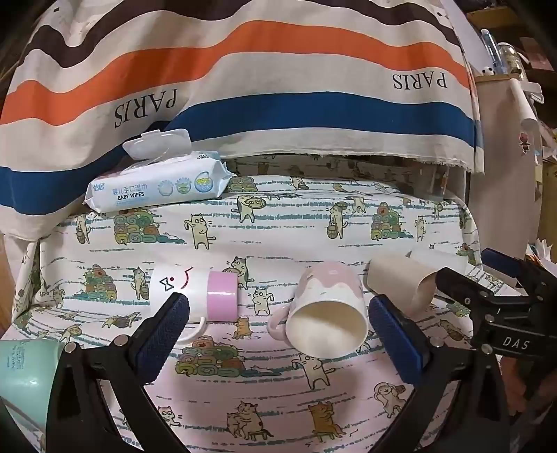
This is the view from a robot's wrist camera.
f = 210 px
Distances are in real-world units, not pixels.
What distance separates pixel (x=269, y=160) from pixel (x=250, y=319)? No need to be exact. 0.30 meters
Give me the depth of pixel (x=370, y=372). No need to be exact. 0.18 meters
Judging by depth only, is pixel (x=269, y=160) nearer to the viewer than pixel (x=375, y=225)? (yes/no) no
